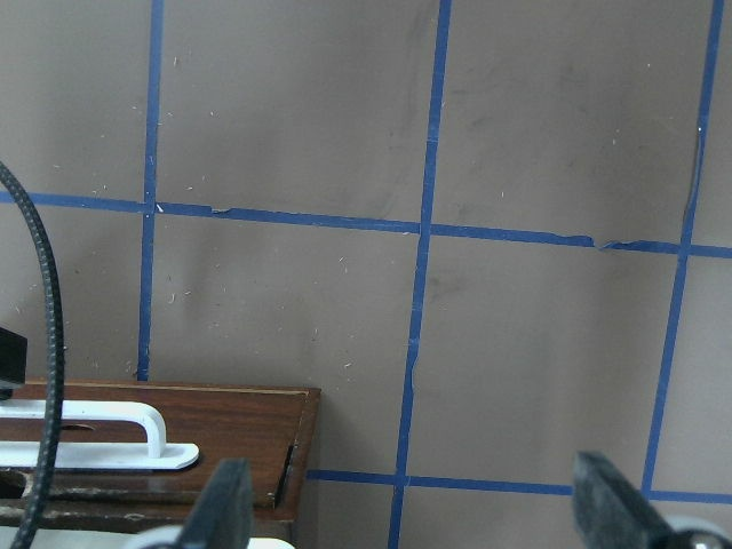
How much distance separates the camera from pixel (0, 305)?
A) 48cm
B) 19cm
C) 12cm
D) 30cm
A
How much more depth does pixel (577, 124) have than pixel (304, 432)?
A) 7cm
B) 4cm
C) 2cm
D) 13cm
A
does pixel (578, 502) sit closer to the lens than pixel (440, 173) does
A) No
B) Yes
B
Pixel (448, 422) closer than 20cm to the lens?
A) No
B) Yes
A
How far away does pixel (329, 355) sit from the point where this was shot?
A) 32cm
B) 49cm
B
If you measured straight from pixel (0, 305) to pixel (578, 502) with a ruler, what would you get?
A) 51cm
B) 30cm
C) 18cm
A
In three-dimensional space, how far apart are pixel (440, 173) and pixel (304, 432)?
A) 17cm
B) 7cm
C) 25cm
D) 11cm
C
